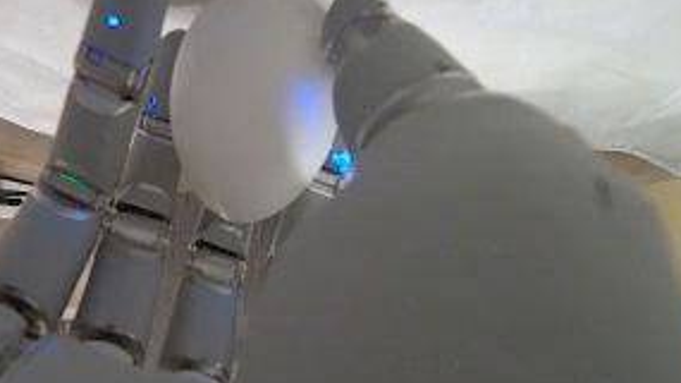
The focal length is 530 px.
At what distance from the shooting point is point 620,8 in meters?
0.177

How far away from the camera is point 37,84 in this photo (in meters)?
0.231

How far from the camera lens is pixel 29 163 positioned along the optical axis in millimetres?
486

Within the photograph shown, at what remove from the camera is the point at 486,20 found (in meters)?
0.182

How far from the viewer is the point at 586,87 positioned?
24.7 centimetres

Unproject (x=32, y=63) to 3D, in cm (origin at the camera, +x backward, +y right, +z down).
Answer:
(-20.4, -12.8, -5.0)

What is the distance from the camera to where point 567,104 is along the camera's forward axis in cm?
27.5

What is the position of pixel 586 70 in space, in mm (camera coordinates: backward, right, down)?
(-227, 86, -39)

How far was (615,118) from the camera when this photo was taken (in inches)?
11.58

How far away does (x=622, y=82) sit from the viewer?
9.48 inches

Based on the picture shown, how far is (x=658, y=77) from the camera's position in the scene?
0.236 metres
